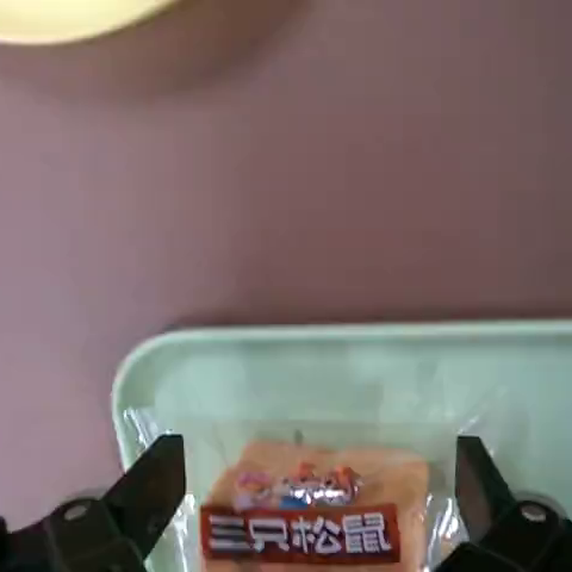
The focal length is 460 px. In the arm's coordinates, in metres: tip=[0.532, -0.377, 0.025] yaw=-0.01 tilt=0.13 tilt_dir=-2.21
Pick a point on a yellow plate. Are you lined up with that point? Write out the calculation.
Yellow plate: at (37, 23)
Spot straight below the gripper: (332, 408)
Offset right in the image ≈ -0.089 m
Offset up in the image ≈ 0.136 m
Image right, in the arm's axes = (cos(yaw), sin(yaw)) = (cos(-0.01), sin(-0.01)) = (1.000, -0.010)
Image up, in the arm's axes = (-sin(yaw), cos(yaw)) = (0.010, 1.000)
Move = offset right × image right + offset up × image up = -0.089 × (1.000, -0.010) + 0.136 × (0.010, 1.000) = (-0.088, 0.137) m
Target = tip + move = (0.532, -0.377) + (-0.088, 0.137) = (0.444, -0.240) m
Distance to move = √((-0.088)² + 0.137²) = 0.163 m
Lined up (within 0.02 m)? 0.163 ≥ 0.02, so no
